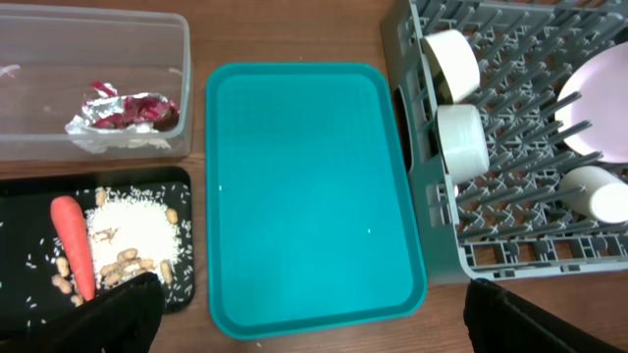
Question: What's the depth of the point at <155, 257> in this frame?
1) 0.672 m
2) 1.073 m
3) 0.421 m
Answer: 3)

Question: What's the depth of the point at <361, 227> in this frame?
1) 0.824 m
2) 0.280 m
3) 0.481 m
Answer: 3)

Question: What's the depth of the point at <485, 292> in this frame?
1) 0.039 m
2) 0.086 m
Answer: 2)

